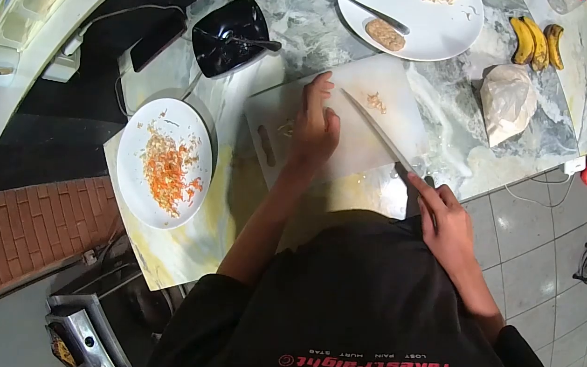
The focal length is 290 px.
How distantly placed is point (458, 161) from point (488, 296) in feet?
0.785

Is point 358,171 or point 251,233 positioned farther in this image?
point 358,171

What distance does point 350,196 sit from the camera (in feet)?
1.627

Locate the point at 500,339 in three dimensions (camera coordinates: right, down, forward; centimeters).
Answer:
(27.8, 21.1, 27.1)

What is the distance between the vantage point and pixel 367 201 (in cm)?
49.0

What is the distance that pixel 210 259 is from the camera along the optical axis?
22.57 inches

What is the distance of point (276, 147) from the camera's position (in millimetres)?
509

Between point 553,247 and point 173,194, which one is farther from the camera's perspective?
point 553,247

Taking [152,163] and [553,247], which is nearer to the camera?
[152,163]

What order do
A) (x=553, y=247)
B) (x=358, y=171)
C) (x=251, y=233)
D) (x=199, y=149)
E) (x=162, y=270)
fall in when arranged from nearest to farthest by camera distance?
1. (x=251, y=233)
2. (x=358, y=171)
3. (x=199, y=149)
4. (x=162, y=270)
5. (x=553, y=247)

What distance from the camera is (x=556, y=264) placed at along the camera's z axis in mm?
1133

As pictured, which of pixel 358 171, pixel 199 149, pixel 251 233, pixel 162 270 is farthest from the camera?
pixel 162 270

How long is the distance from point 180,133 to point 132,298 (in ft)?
5.005

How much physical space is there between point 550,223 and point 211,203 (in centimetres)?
171.8

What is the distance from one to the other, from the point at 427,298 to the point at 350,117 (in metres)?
0.313

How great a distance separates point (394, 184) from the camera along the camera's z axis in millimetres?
476

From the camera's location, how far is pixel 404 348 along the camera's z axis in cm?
20.1

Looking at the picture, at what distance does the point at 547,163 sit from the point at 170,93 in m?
0.791

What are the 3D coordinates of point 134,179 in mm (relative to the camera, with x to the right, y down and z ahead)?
(-372, -17, 593)

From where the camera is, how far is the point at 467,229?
35.5cm

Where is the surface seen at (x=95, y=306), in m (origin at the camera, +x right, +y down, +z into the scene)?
(-0.856, 0.482, 0.912)

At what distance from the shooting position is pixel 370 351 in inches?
8.02

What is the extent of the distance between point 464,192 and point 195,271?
1.878ft
